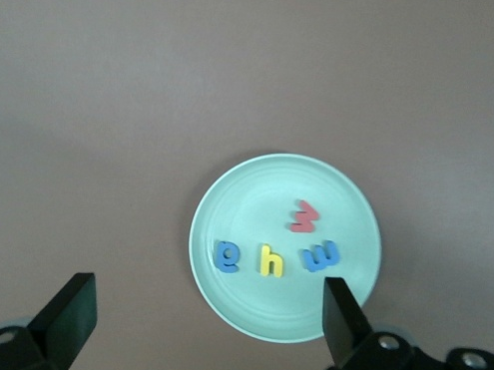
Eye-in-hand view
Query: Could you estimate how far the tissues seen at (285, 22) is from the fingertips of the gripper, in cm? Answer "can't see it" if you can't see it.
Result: can't see it
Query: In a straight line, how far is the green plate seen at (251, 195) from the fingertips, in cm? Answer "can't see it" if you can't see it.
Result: roughly 27 centimetres
